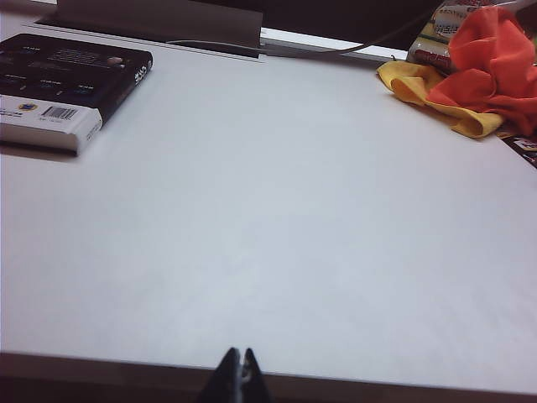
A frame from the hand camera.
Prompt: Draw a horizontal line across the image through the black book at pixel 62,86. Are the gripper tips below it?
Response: Yes.

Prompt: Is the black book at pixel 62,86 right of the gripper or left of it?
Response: Left, I think.

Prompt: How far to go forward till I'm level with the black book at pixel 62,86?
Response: About 34.5 cm along the axis.

